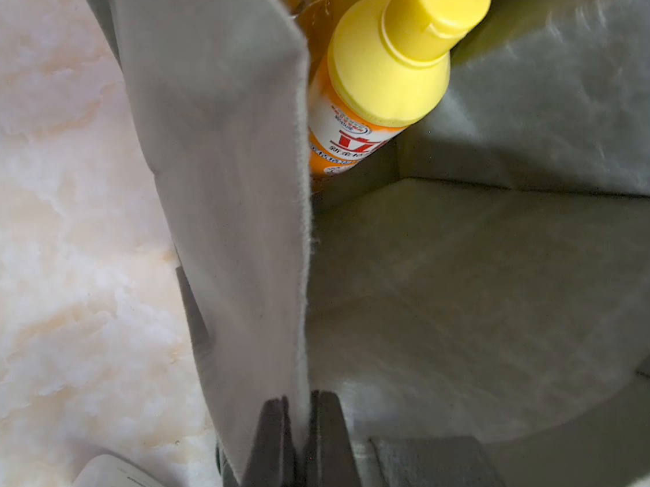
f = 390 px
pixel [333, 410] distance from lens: 9.1 centimeters
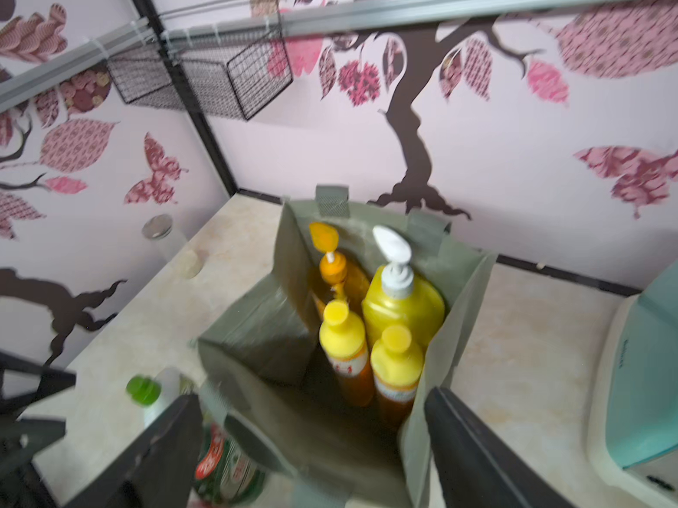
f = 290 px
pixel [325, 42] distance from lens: 50.9 centimeters
